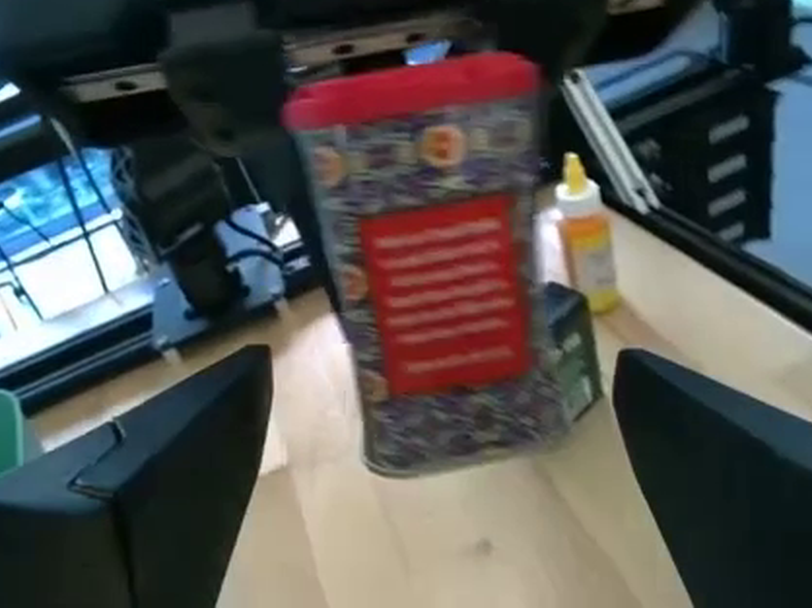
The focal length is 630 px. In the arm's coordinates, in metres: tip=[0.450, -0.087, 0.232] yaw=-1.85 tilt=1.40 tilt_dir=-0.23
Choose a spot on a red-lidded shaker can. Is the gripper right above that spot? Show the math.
Red-lidded shaker can: pixel (432, 259)
Spot straight below the gripper: below the image
Offset right in the image: about 0.003 m
Offset up in the image: about 0.020 m
Image right, in the arm's axes = (cos(yaw), sin(yaw)) = (cos(-1.85), sin(-1.85)) = (-0.276, -0.961)
Image up, in the arm's axes = (-sin(yaw), cos(yaw)) = (0.961, -0.276)
Move = offset right * image right + offset up * image up = 0.003 * (-0.276, -0.961) + 0.020 * (0.961, -0.276) = (0.018, -0.008) m
Target = tip + move = (0.450, -0.087) + (0.018, -0.008) = (0.468, -0.095) m
Distance to move = sqrt(0.018^2 + (-0.008)^2) = 0.01970 m
Lined up (within 0.02 m)? 0.01970 < 0.02, so yes
